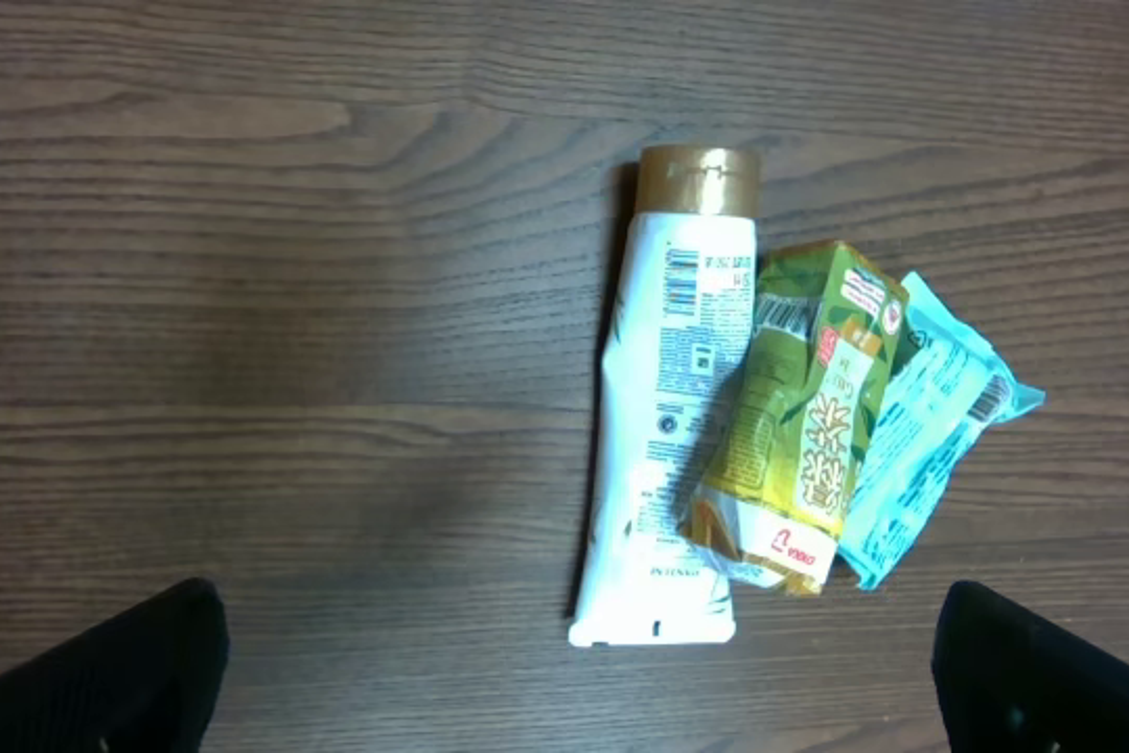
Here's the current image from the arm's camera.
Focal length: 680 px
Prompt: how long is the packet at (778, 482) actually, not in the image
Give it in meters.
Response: Roughly 0.131 meters at its longest.

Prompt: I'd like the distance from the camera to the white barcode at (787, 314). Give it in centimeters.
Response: Close to 26.2 centimeters.

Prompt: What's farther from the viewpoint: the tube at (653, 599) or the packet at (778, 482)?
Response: I think the tube.

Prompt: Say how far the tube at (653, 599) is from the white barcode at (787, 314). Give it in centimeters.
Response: 13.0 centimeters

